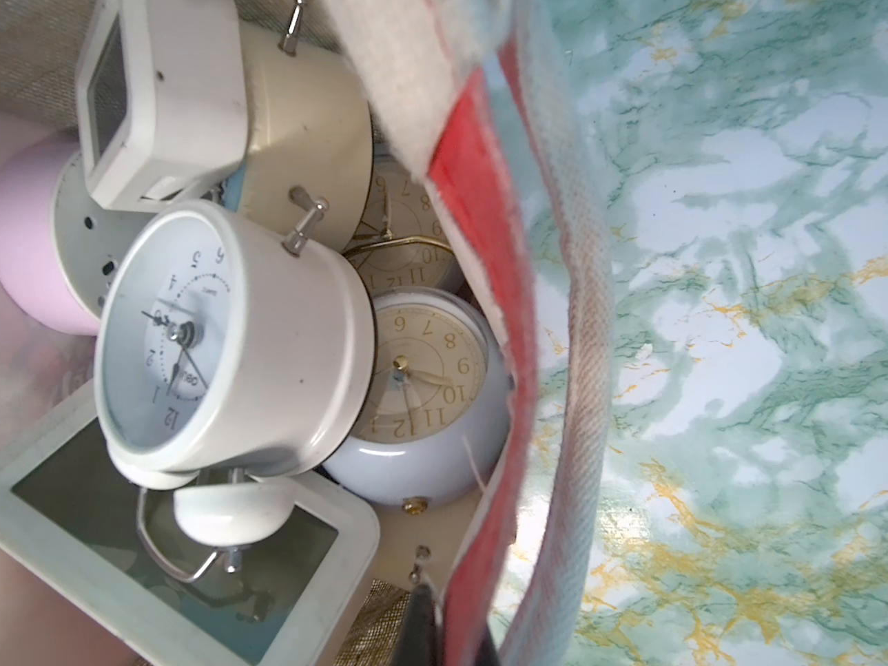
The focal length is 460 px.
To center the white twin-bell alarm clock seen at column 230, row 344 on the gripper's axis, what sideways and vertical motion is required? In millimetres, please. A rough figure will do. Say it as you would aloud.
Fifty millimetres left, then thirty-four millimetres up.
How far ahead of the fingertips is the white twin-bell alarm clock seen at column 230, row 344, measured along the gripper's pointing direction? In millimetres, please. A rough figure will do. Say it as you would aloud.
Forty-nine millimetres.
